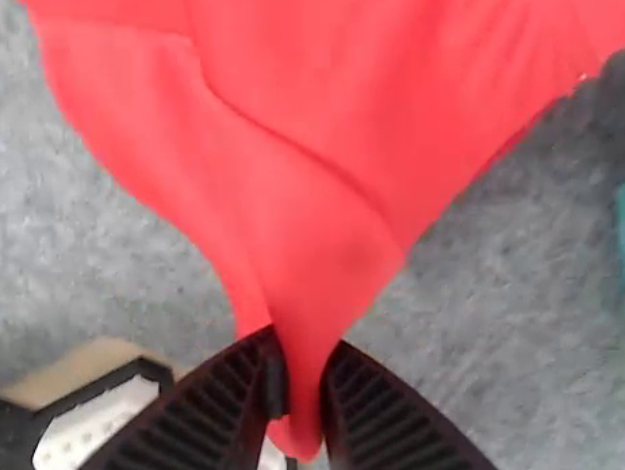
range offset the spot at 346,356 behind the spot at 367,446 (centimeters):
2.7
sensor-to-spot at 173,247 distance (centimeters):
21.9
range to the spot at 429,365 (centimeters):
23.4
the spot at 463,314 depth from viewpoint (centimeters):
22.2
